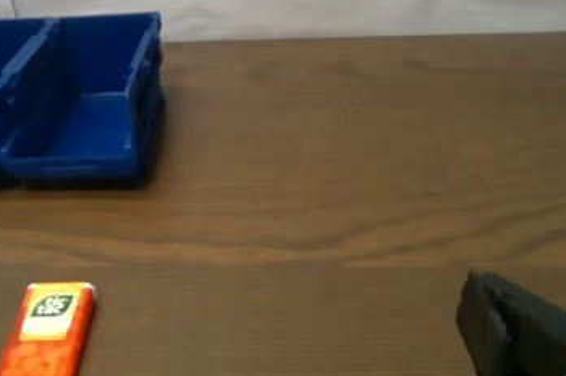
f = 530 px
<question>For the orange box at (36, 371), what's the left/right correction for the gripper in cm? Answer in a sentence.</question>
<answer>That's 9 centimeters to the left.</answer>
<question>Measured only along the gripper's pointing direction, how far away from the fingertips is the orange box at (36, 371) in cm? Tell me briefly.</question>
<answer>Around 9 centimeters to go.</answer>
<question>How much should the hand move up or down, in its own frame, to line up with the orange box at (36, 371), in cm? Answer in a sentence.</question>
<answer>Move 16 centimeters down.</answer>
